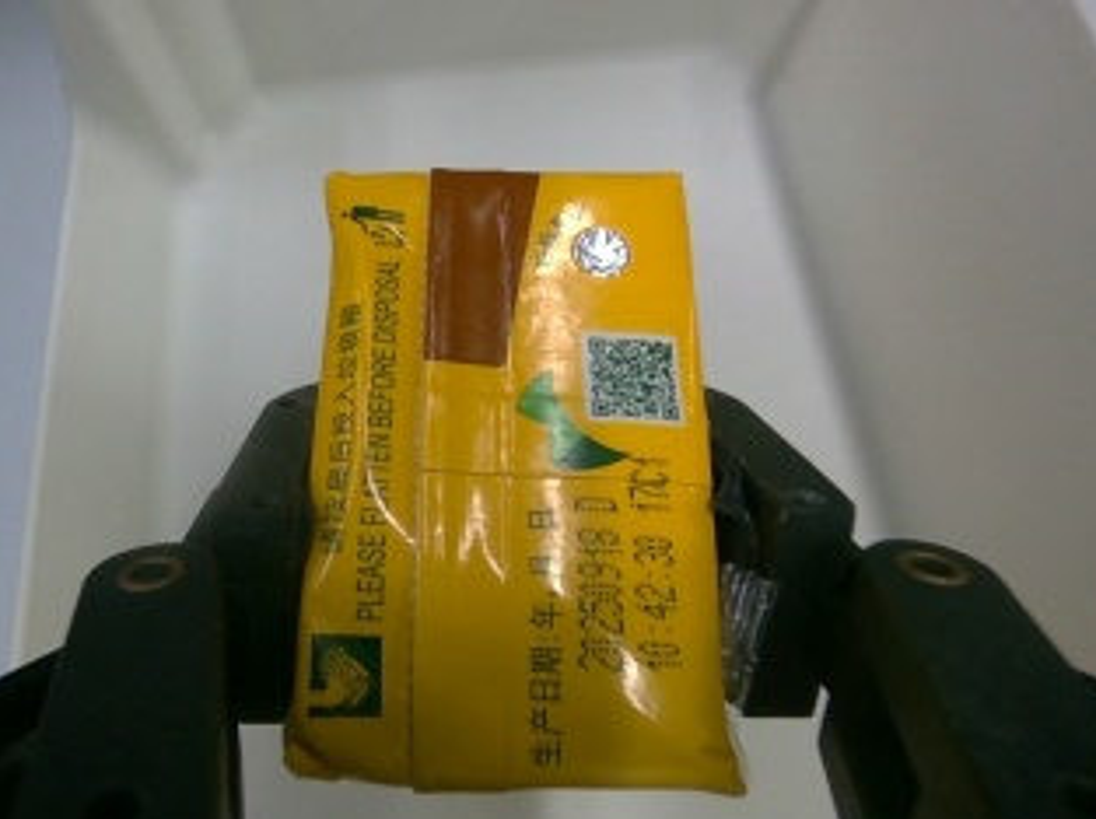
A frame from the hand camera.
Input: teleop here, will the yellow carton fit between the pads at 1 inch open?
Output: no
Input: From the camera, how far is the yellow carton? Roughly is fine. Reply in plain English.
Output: The distance between the camera and the yellow carton comes out to 3 inches.
